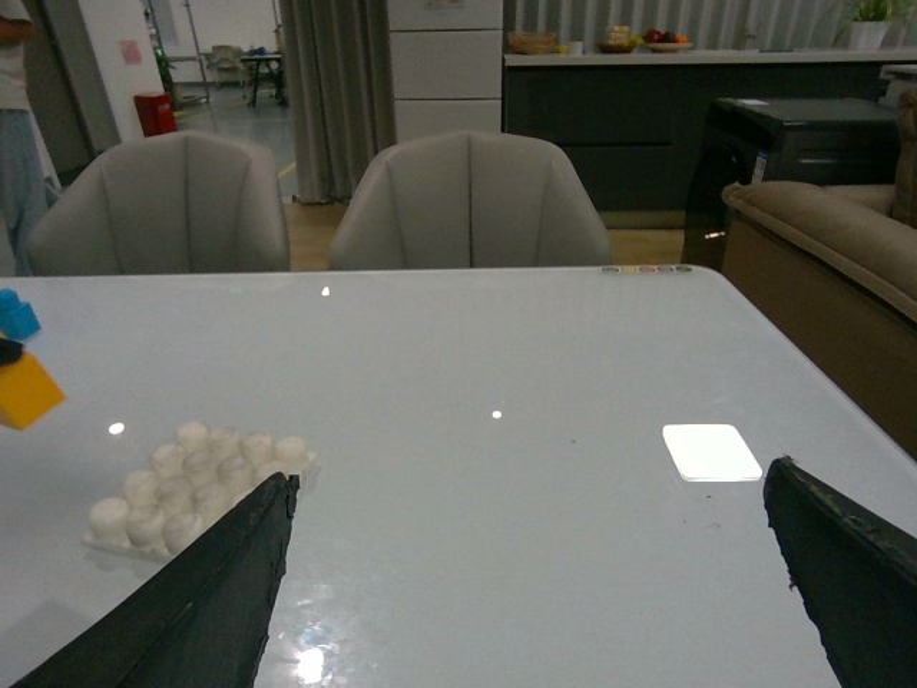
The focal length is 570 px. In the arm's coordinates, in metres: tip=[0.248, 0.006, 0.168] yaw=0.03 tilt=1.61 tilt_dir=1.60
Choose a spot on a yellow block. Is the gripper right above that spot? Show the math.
Yellow block: at (27, 389)
Going straight down, the gripper lands: below the picture
Gap right in the picture ≈ -0.281 m
Gap up in the picture ≈ 0.221 m
Picture right, in the arm's axes = (cos(yaw), sin(yaw)) = (cos(0.03), sin(0.03)) = (1.000, 0.030)
Picture up, in the arm's axes = (-sin(yaw), cos(yaw)) = (-0.030, 1.000)
Move = gap right × picture right + gap up × picture up = -0.281 × (1.000, 0.030) + 0.221 × (-0.030, 1.000) = (-0.288, 0.213) m
New position = tip + move = (0.248, 0.006) + (-0.288, 0.213) = (-0.040, 0.219) m
Distance to move = √((-0.288)² + 0.213²) = 0.358 m
Lined up (within 0.02 m)? 0.358 ≥ 0.02, so no
